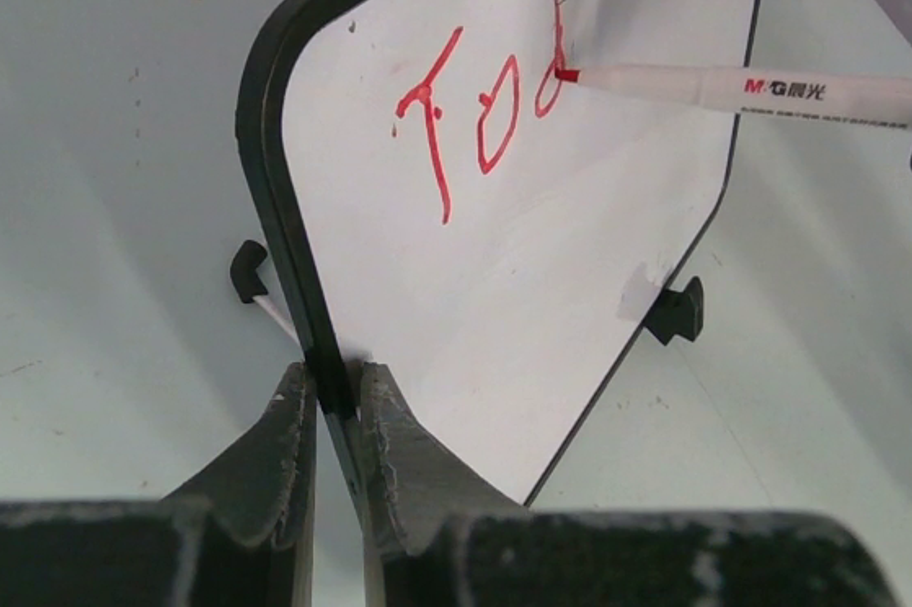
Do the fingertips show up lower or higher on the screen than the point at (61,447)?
higher
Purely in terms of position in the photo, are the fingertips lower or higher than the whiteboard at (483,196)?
lower
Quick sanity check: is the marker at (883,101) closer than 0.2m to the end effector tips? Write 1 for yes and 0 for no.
1
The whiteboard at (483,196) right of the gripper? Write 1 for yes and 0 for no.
1
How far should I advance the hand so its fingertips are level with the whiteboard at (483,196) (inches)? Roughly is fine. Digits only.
2
